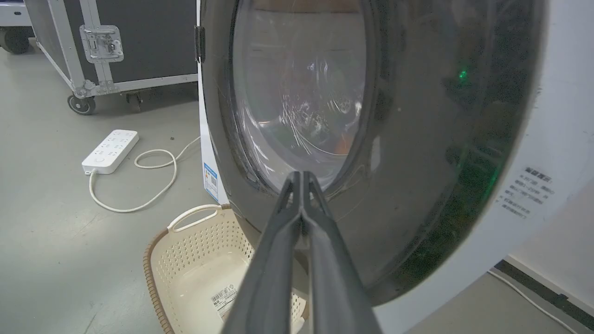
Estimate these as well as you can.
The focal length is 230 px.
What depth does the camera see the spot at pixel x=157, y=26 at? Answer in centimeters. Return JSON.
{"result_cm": 92.2}

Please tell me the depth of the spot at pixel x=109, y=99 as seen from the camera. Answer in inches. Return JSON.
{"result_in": 45.6}

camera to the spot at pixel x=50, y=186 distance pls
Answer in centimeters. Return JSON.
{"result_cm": 66.5}

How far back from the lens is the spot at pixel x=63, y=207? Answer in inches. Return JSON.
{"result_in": 24.4}

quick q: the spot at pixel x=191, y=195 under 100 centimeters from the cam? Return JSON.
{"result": true}

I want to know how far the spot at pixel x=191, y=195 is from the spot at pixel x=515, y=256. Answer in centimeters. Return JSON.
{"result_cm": 103.8}

